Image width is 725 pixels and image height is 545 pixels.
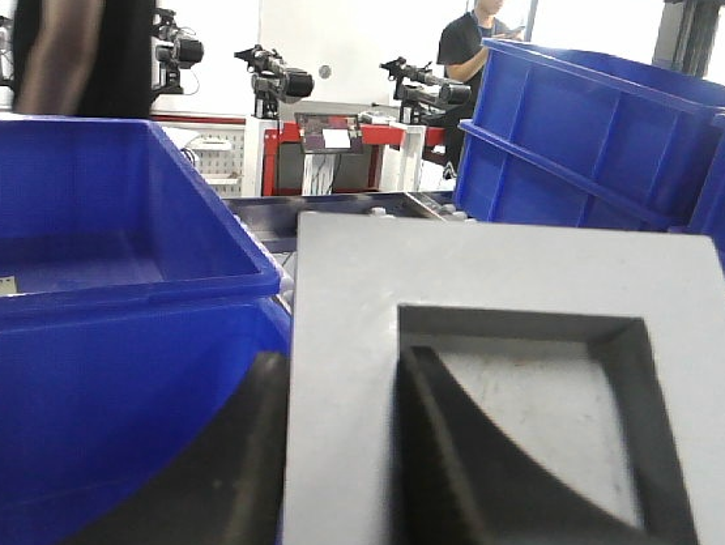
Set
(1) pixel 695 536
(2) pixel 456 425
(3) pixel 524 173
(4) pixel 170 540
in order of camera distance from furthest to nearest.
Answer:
(3) pixel 524 173 > (1) pixel 695 536 > (2) pixel 456 425 > (4) pixel 170 540

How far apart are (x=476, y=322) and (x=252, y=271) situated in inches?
16.55

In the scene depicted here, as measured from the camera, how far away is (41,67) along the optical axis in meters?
1.036

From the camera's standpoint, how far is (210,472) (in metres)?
0.079

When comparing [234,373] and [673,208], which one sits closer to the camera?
[234,373]

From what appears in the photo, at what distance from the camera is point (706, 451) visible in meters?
0.127

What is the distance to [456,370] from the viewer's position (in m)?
0.139

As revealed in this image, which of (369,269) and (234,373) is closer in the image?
(369,269)

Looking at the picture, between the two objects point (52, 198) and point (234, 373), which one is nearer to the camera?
point (234, 373)

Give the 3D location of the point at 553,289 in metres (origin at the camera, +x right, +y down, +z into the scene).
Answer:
(0.041, 0.004, 0.140)

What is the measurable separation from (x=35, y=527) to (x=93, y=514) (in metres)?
0.040

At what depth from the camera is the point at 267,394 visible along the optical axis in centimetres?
9.9

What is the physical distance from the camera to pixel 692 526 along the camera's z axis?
120 millimetres

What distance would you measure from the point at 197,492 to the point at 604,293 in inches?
3.89

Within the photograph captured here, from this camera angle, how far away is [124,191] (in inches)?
34.45

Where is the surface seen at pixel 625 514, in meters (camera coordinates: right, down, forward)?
(0.050, 0.046, 0.130)

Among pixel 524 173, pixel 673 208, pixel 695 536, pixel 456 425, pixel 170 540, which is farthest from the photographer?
pixel 524 173

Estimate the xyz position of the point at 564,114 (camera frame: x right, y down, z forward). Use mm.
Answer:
(289, -226, 926)

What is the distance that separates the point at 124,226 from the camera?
2.938ft

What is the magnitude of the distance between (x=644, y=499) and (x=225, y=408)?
8.6 cm

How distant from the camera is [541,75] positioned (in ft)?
3.108

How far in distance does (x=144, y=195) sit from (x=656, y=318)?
81.0 centimetres

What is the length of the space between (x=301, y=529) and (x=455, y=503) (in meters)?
0.038
